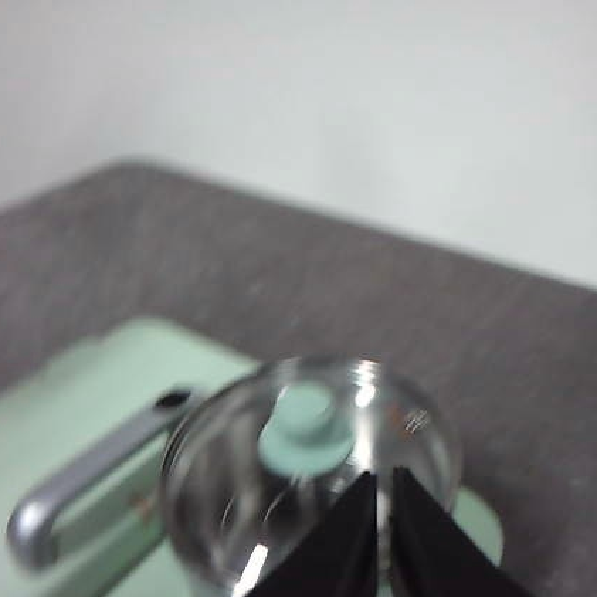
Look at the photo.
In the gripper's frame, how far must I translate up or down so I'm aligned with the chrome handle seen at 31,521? down by 14.0 cm
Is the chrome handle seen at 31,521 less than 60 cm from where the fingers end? yes
